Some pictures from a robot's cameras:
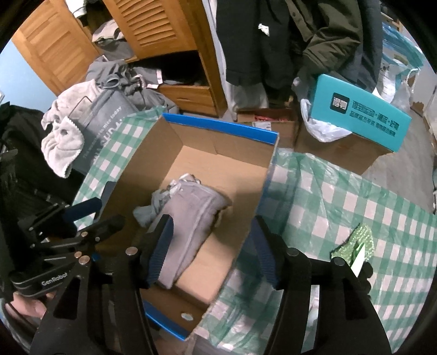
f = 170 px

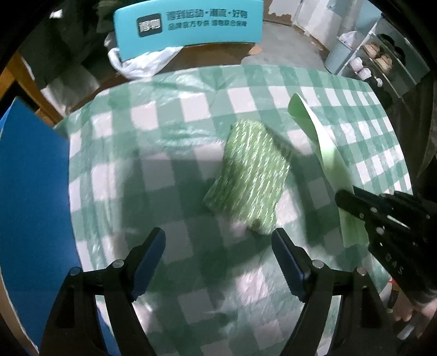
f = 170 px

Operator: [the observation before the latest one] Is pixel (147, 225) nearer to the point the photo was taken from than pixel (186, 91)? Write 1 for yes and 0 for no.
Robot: 1
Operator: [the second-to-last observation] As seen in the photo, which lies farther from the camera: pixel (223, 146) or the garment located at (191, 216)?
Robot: pixel (223, 146)
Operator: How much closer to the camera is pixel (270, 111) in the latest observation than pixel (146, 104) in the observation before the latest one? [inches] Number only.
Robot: 23.5
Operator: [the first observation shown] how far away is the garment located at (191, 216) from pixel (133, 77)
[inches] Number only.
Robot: 34.3
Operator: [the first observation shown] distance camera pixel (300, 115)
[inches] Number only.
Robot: 23.3
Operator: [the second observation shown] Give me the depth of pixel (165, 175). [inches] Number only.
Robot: 6.1
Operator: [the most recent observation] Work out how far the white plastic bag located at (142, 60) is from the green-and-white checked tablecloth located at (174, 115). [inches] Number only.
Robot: 9.4
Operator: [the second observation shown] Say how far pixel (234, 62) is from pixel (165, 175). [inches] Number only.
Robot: 17.2
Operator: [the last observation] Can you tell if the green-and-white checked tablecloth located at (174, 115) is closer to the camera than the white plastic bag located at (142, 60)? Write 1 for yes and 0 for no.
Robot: 1
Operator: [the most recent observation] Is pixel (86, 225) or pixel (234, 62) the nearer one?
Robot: pixel (86, 225)
